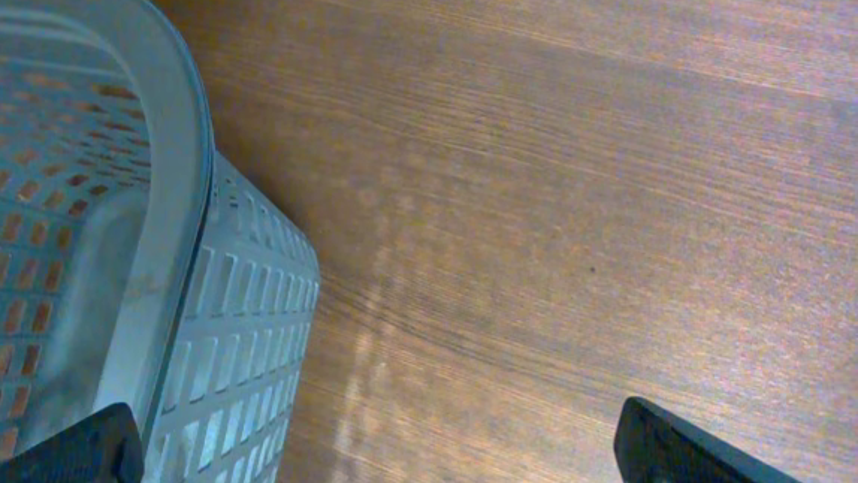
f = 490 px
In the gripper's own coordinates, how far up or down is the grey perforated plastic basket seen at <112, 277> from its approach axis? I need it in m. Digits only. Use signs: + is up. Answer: -0.135
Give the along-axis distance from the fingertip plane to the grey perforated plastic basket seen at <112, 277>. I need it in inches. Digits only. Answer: 12.2
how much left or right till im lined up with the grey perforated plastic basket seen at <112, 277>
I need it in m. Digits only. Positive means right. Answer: -0.242
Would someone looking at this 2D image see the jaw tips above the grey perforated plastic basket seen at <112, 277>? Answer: no
